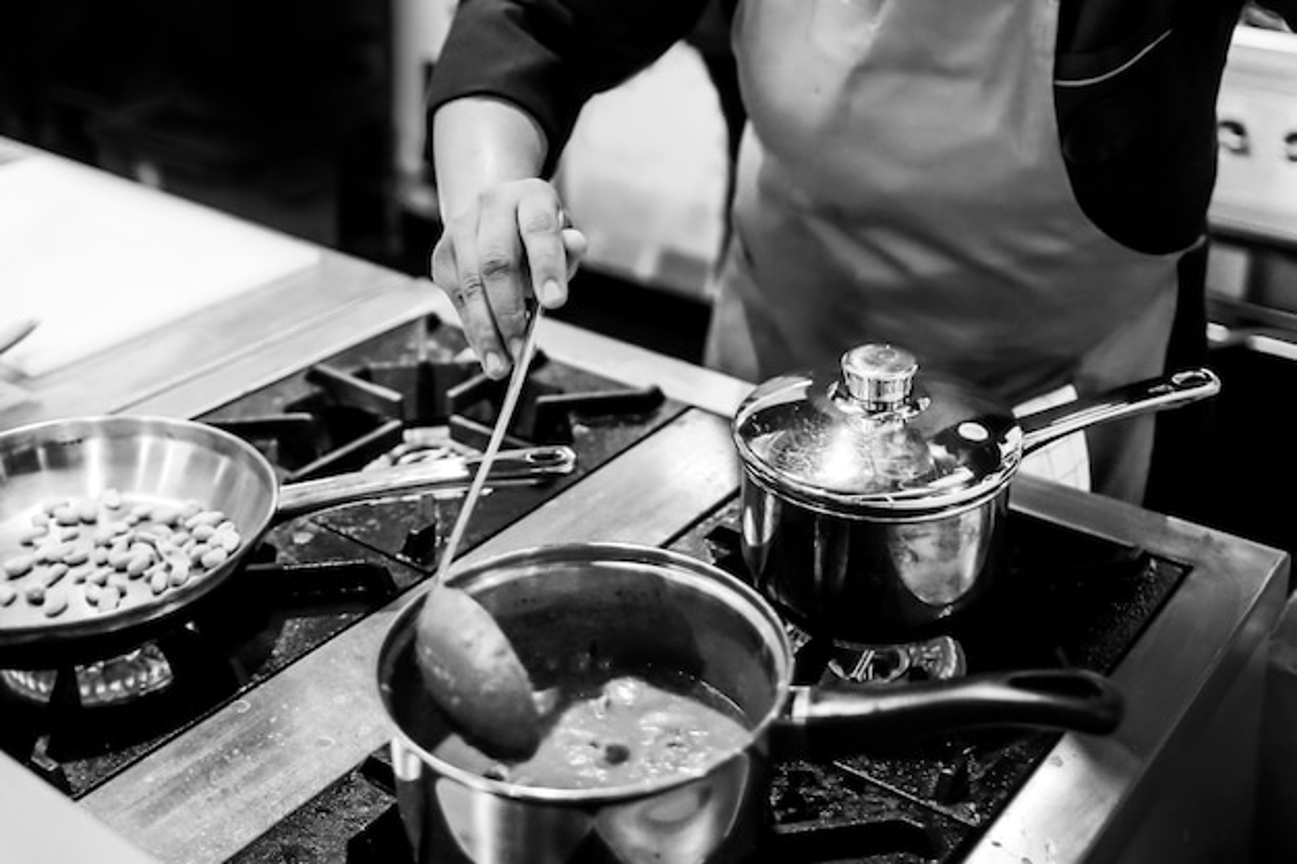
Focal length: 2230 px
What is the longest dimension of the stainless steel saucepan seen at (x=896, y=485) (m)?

0.29

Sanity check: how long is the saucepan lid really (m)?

0.17

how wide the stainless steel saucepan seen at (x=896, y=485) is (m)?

0.16

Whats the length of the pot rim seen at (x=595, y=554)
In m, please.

0.23

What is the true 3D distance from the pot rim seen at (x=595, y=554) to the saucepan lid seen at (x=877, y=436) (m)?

0.18

